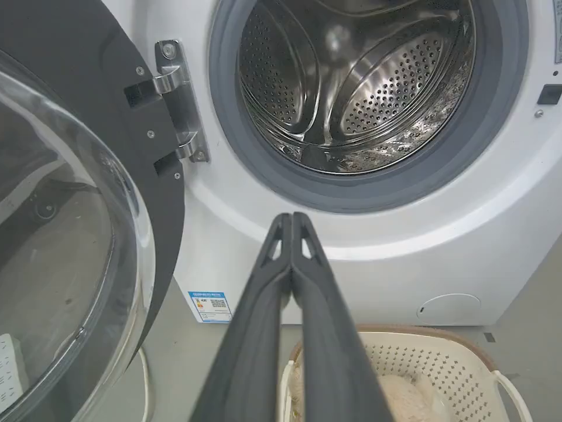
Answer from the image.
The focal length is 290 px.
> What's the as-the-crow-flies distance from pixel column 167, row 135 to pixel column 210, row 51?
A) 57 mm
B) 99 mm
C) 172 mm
B) 99 mm
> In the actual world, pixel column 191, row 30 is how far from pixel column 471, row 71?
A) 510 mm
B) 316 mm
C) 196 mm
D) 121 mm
B) 316 mm
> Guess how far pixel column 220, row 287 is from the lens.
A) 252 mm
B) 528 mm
B) 528 mm
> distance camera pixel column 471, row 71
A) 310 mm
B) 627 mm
A) 310 mm
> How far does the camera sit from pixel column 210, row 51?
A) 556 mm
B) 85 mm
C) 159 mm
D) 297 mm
D) 297 mm
